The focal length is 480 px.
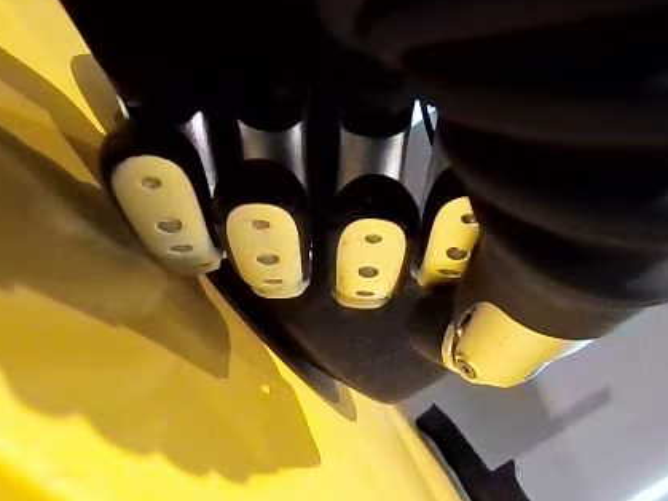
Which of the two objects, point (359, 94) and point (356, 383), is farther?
point (356, 383)

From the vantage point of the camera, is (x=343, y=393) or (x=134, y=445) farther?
(x=343, y=393)

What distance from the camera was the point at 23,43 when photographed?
0.112m

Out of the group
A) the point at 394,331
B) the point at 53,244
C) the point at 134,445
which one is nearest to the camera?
the point at 134,445

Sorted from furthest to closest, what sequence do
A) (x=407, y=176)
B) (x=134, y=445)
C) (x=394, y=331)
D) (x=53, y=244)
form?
(x=394, y=331) > (x=407, y=176) > (x=53, y=244) > (x=134, y=445)

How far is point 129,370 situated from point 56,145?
0.061 meters

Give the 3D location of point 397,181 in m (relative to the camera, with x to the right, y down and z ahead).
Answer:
(0.014, -0.015, 0.110)

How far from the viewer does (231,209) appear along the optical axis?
0.334ft

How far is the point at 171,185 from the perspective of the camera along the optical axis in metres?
0.098

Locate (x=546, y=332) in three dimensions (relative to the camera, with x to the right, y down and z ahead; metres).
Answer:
(0.040, 0.015, 0.087)

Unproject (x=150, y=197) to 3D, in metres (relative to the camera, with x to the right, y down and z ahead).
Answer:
(-0.036, -0.010, 0.101)

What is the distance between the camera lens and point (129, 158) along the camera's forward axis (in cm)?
9.5

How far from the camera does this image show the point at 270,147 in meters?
0.111

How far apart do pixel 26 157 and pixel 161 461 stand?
0.215 ft

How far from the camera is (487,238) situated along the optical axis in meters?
0.082

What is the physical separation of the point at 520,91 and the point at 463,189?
0.132 feet

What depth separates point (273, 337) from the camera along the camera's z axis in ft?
0.525

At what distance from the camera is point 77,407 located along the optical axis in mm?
64

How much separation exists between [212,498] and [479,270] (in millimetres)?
64

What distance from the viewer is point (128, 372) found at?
0.079 meters

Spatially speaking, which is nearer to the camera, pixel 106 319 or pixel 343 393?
pixel 106 319

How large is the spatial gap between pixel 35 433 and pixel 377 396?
0.488ft

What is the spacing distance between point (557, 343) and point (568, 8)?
0.063 m
